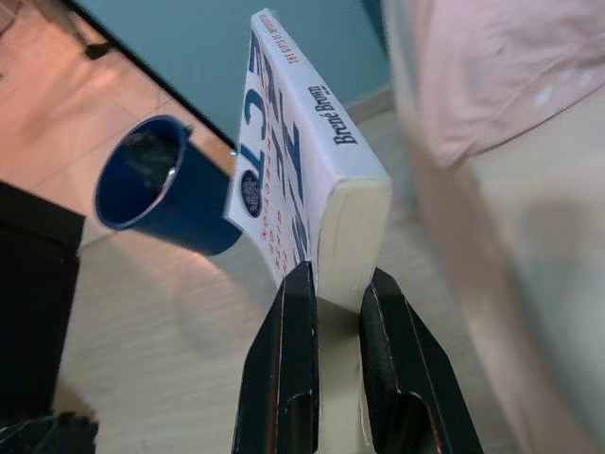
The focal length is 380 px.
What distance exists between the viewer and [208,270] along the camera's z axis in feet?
3.587

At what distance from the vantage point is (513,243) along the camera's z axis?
26.2 centimetres

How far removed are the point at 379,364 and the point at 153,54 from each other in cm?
89.1

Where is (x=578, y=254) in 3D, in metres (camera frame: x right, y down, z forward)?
(0.172, 0.020, 0.238)

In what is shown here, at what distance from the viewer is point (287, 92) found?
115mm

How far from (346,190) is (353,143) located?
0.016 metres

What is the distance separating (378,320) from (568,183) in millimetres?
249

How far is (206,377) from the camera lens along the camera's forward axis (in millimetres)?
922

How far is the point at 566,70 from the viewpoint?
0.287 m

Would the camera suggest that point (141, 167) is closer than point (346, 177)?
No

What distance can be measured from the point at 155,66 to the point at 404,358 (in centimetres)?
90.4

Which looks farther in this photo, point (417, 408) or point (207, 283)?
point (207, 283)

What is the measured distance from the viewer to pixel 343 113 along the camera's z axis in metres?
0.098

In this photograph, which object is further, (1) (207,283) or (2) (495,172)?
(1) (207,283)

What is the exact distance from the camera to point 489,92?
0.299 m

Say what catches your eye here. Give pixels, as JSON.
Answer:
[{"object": "book", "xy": [307, 202]}]

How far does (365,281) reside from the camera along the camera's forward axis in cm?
8.5

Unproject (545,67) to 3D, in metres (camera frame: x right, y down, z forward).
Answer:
(0.184, -0.117, 0.289)
